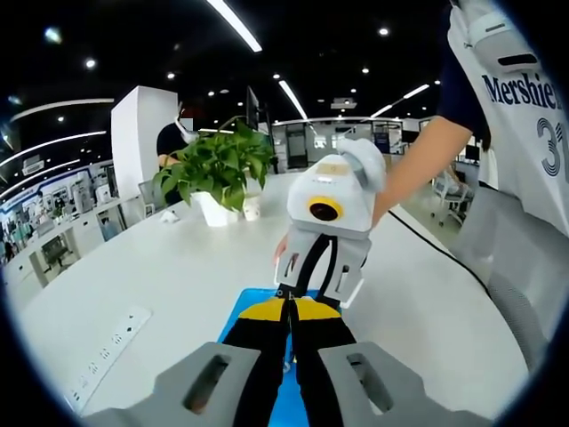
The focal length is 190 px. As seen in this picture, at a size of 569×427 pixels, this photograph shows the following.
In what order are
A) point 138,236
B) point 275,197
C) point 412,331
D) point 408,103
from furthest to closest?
1. point 408,103
2. point 275,197
3. point 138,236
4. point 412,331

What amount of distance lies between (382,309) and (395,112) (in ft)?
20.562

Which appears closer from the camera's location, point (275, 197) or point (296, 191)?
point (296, 191)

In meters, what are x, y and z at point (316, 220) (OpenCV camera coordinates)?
(0.026, 0.005, 0.162)

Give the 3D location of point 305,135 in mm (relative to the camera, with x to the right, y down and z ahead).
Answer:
(531, -2319, 5215)

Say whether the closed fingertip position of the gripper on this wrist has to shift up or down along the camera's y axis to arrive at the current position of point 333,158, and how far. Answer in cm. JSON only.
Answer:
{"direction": "up", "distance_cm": 10.6}

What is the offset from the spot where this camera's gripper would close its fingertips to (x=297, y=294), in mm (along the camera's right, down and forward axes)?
(6, 16, 45)

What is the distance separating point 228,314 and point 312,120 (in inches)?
224.00

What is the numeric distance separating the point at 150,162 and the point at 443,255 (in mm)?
3239

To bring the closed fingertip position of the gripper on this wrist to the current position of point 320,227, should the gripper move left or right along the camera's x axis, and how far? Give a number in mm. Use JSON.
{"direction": "right", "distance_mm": 27}

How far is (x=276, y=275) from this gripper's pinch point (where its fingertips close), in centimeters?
6.1

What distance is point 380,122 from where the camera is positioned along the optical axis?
4808 millimetres

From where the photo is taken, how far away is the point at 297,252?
0.599ft

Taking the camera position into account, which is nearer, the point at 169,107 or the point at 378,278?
the point at 378,278

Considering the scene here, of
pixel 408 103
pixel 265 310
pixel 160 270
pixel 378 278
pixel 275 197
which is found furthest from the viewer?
pixel 408 103

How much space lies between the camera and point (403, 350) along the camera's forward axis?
0.145m

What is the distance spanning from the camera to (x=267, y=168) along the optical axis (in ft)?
1.908

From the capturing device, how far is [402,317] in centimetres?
19.3

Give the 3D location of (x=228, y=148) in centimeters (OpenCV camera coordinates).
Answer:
(-15.6, -17.5, 46.1)

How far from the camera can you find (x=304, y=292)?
170 millimetres

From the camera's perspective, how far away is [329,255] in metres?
0.373

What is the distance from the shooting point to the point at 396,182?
0.707 ft

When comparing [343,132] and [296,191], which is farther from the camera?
[343,132]

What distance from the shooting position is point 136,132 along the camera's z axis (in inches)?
74.58

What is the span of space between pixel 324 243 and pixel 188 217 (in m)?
0.716

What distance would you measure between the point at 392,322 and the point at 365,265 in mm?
142

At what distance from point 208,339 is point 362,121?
19.923 ft
